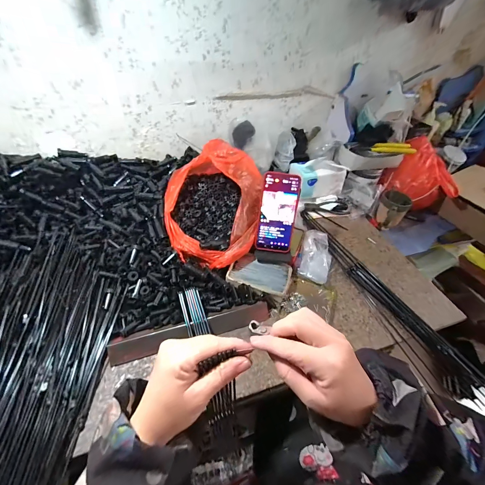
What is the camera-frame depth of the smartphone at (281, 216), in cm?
53.0
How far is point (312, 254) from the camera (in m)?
0.558
